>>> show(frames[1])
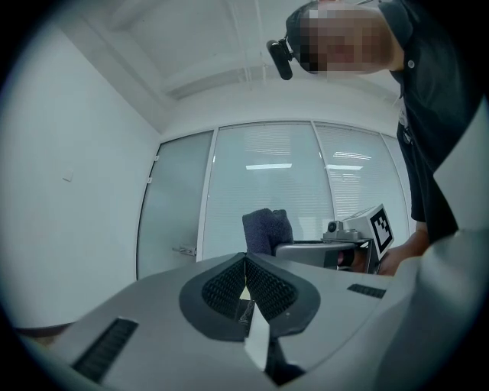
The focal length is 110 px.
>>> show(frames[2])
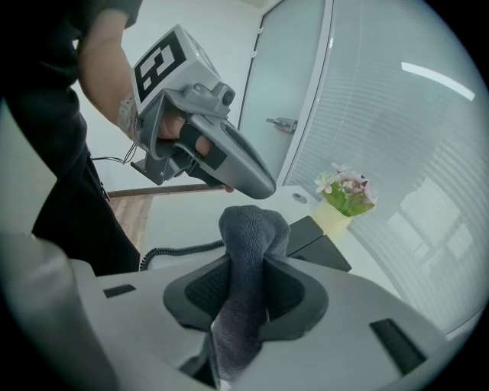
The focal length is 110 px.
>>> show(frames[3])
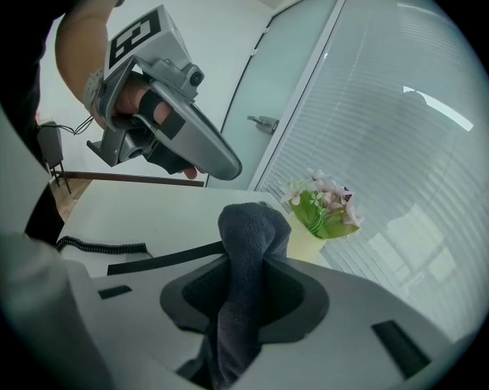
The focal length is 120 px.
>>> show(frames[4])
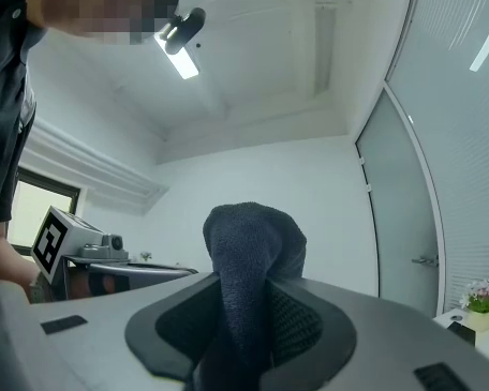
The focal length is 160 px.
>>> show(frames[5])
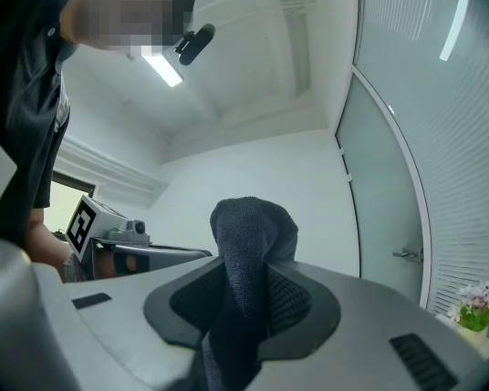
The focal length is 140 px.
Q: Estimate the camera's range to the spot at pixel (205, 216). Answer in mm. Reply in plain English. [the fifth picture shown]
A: As far as I can tell, the spot at pixel (205, 216) is 1893 millimeters from the camera.
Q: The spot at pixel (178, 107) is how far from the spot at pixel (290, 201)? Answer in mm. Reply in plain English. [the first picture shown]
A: The spot at pixel (290, 201) and the spot at pixel (178, 107) are 2345 millimeters apart.
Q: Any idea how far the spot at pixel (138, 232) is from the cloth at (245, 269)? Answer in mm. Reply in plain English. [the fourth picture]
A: As the crow flies, the spot at pixel (138, 232) to the cloth at (245, 269) is 2906 millimeters.
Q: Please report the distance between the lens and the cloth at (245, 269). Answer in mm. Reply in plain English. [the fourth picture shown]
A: The camera sees the cloth at (245, 269) at a depth of 96 millimeters.
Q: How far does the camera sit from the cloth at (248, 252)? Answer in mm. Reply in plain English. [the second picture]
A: From the lens, the cloth at (248, 252) is about 94 millimeters away.
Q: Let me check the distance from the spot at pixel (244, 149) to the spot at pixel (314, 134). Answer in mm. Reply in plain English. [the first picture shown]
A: The spot at pixel (244, 149) and the spot at pixel (314, 134) are 731 millimeters apart.
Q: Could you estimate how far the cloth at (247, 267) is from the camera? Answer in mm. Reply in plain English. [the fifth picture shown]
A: The camera's distance to the cloth at (247, 267) comes out to 94 millimeters.
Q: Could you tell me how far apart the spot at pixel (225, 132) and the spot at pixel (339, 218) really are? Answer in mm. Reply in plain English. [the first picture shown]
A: As the crow flies, the spot at pixel (225, 132) to the spot at pixel (339, 218) is 1383 millimeters.
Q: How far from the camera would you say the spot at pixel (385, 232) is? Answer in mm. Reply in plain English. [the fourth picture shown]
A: The distance between the lens and the spot at pixel (385, 232) is 1263 millimeters.
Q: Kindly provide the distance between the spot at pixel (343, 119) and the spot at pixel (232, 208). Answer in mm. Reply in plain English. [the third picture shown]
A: A straight line from the spot at pixel (343, 119) to the spot at pixel (232, 208) would be 438 millimeters long.
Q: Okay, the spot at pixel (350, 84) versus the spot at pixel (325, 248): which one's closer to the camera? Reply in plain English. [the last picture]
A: Comparing the spot at pixel (350, 84) with the spot at pixel (325, 248), the nearer to the camera is the spot at pixel (350, 84).
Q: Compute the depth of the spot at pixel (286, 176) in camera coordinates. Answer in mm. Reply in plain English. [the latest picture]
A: The spot at pixel (286, 176) sits 1601 millimeters from the camera.
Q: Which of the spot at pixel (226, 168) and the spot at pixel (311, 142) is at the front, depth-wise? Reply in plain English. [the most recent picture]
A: Out of the spot at pixel (226, 168) and the spot at pixel (311, 142), closest to the camera is the spot at pixel (311, 142).
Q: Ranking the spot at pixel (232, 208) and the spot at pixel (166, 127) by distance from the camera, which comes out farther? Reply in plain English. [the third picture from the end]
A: Between the spot at pixel (166, 127) and the spot at pixel (232, 208), the one that lies farther from the camera is the spot at pixel (232, 208).
